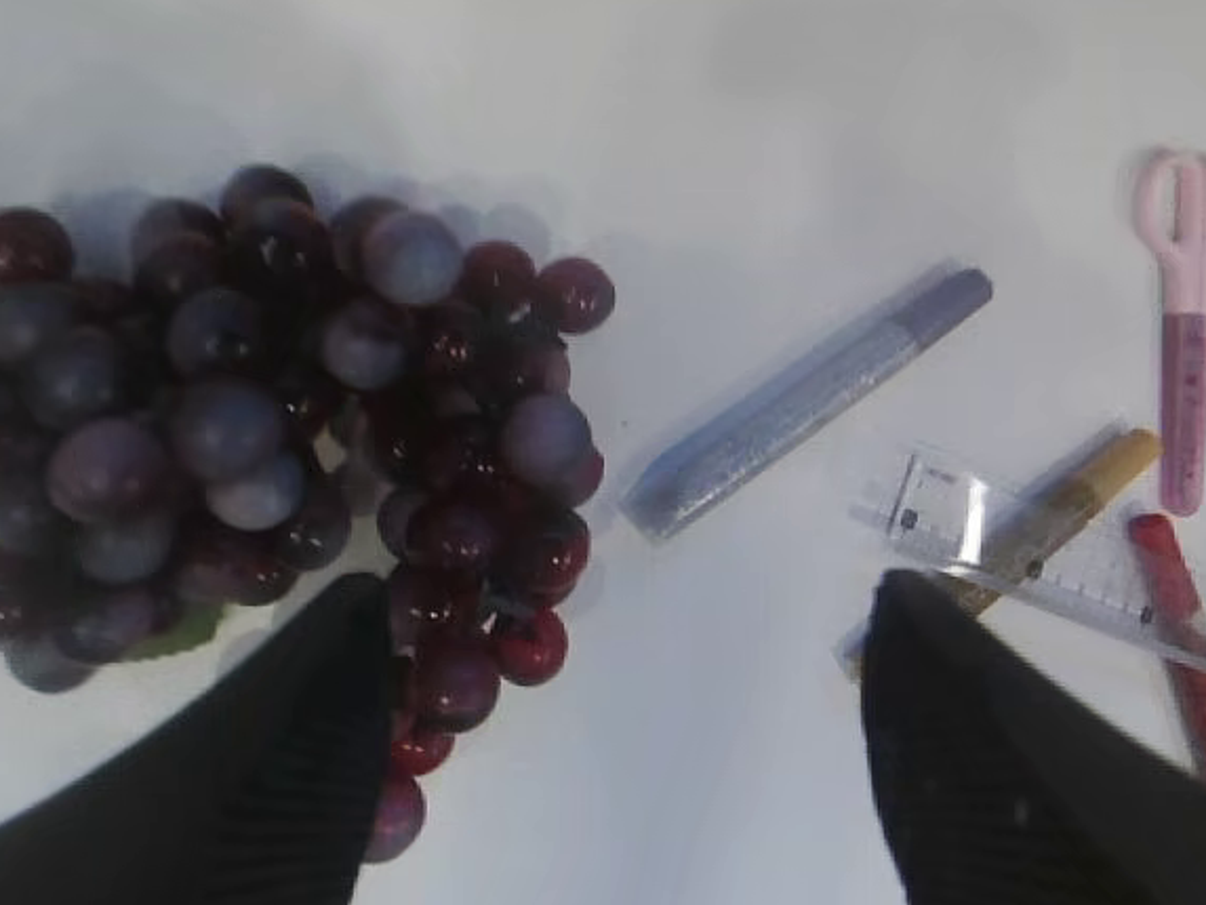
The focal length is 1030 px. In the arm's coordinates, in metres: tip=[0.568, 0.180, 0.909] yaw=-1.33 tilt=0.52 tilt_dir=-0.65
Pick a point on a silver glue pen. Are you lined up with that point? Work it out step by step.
Silver glue pen: at (832, 377)
Where the gripper would land: (436, 510)
Error right in the image ≈ 0.124 m
Error up in the image ≈ 0.022 m
Image right, in the arm's axes = (cos(yaw), sin(yaw)) = (cos(-1.33), sin(-1.33)) = (0.238, -0.971)
Image up, in the arm's axes = (-sin(yaw), cos(yaw)) = (0.971, 0.238)
Move = error right × image right + error up × image up = 0.124 × (0.238, -0.971) + 0.022 × (0.971, 0.238) = (0.051, -0.115) m
New position = tip + move = (0.568, 0.180) + (0.051, -0.115) = (0.619, 0.065) m
Length of the move = √(0.051² + (-0.115)²) = 0.126 m
Lined up (within 0.02 m)? 0.126 ≥ 0.02, so no
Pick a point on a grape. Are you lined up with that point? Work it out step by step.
Grape: at (411, 255)
Where the gripper would land: (436, 510)
Error right in the image ≈ -0.007 m
Error up in the image ≈ 0.049 m
Image right, in the arm's axes = (cos(yaw), sin(yaw)) = (cos(-1.33), sin(-1.33)) = (0.238, -0.971)
Image up, in the arm's axes = (-sin(yaw), cos(yaw)) = (0.971, 0.238)
Move = error right × image right + error up × image up = -0.007 × (0.238, -0.971) + 0.049 × (0.971, 0.238) = (0.046, 0.018) m
New position = tip + move = (0.568, 0.180) + (0.046, 0.018) = (0.614, 0.198) m
Length of the move = √(0.046² + 0.018²) = 0.049 m
Lined up (within 0.02 m)? 0.049 ≥ 0.02, so no
